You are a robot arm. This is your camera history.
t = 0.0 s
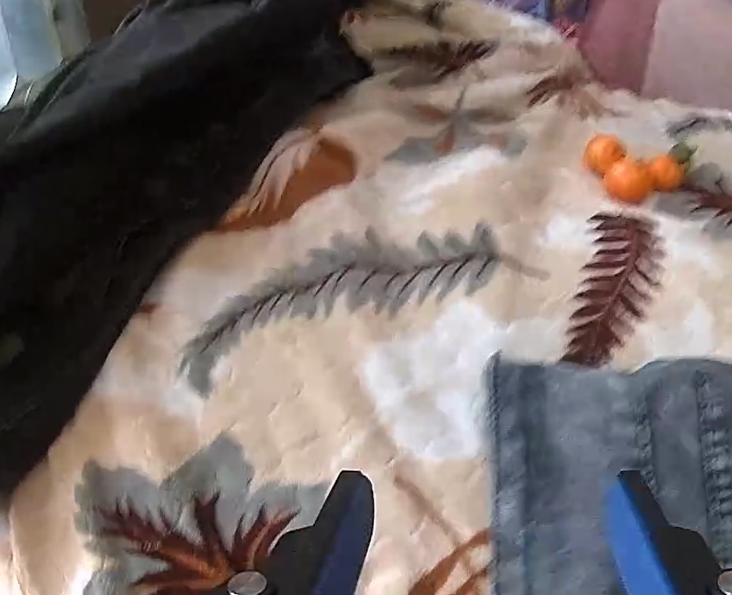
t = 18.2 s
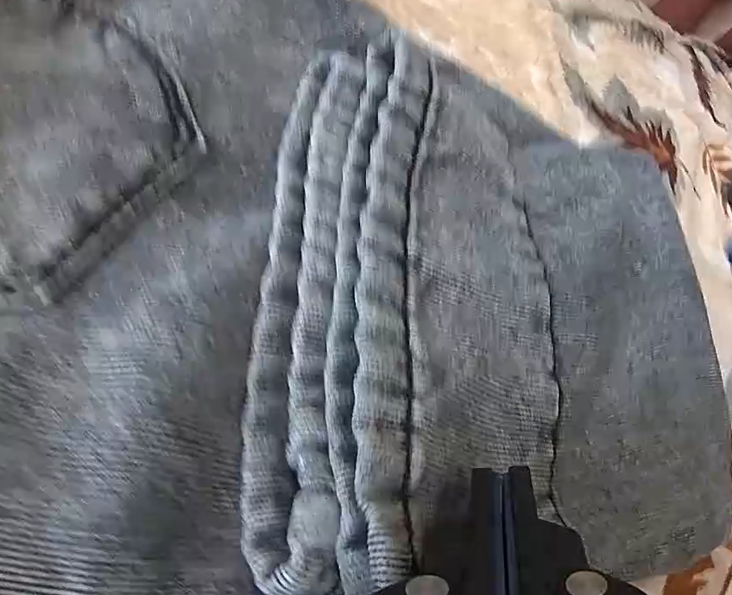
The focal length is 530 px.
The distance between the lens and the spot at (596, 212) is 19.4cm.
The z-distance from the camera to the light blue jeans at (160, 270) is 11.3cm.
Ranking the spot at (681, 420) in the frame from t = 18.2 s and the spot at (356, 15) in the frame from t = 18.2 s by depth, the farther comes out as the spot at (356, 15) in the frame from t = 18.2 s.
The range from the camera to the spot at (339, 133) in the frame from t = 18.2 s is 15.3cm.
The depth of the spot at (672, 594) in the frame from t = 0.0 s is 6.0cm.
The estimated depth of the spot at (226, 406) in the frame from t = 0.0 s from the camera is 27.3cm.
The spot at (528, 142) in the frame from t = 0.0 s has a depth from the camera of 42.7cm.
